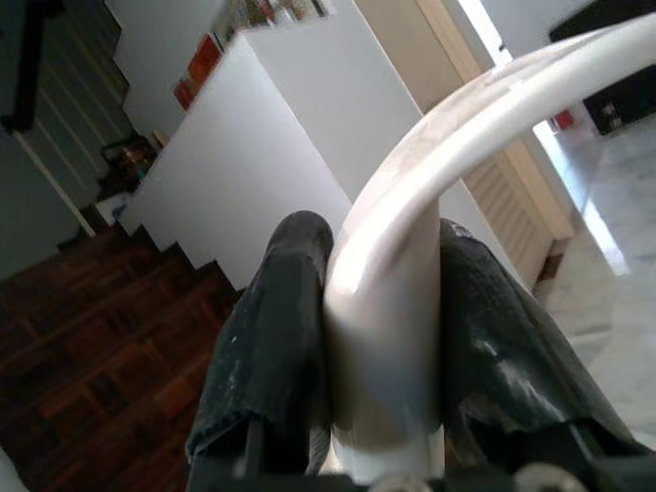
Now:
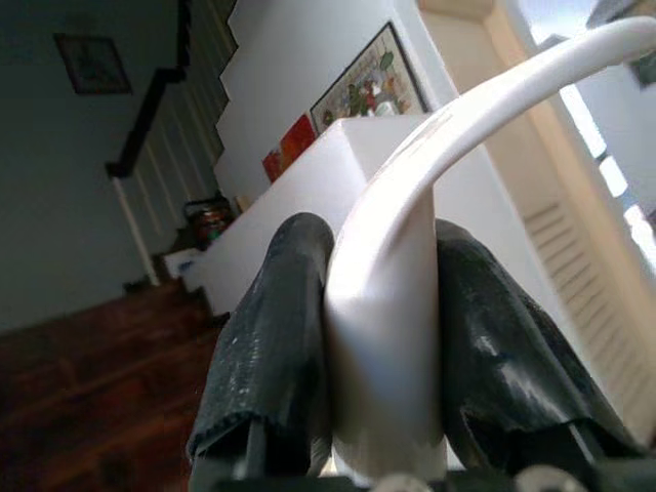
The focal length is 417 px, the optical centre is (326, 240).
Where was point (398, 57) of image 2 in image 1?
out of view
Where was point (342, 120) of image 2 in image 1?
[245, 32]
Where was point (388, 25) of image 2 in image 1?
out of view
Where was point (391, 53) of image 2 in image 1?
out of view
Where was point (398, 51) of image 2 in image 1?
out of view
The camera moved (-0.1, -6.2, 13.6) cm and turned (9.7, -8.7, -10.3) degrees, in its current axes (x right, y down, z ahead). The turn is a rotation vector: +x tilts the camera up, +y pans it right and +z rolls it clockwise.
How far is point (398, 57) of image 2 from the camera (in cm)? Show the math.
Same point in image 1: out of view, so can't triangulate
Depth by eye ≈ 114.0 cm
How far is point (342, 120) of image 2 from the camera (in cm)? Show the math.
Same point in image 1: (245, 32)
Lens distortion: small
With the camera's turn undone = (245, 32) rotated by (-9.7, 8.7, 10.3) degrees = (342, 111)
Shift in y = 111 − 120 = -9 px, too small to triangulate
Depth by eye ≈ 91.7 cm
